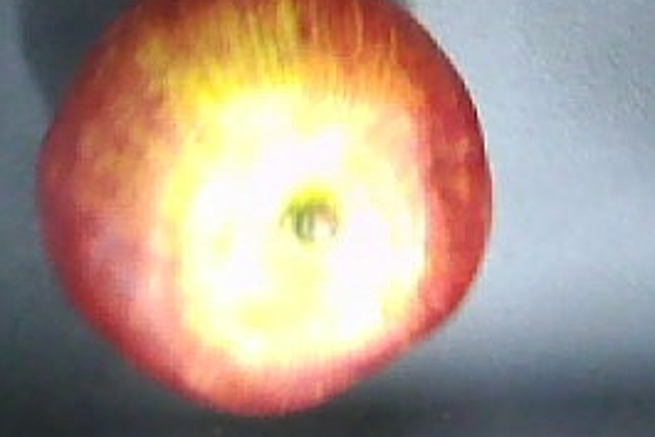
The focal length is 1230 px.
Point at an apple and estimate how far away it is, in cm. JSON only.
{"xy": [268, 174], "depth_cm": 16.9}
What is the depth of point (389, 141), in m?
0.174
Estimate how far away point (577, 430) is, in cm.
27.7
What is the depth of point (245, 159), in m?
0.168
